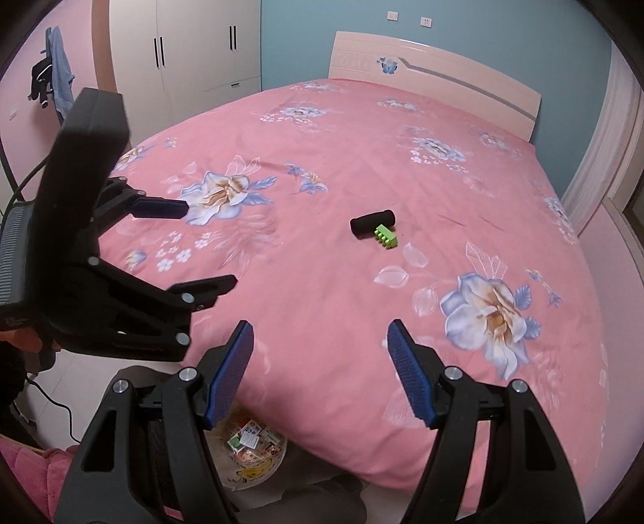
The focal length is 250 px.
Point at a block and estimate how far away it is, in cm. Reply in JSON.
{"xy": [386, 237], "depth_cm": 42.0}
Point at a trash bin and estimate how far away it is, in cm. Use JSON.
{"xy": [253, 448], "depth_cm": 54.6}
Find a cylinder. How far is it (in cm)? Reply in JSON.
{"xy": [372, 224], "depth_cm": 43.8}
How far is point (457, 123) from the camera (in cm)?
111.0
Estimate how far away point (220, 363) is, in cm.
8.2
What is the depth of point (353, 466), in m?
0.22
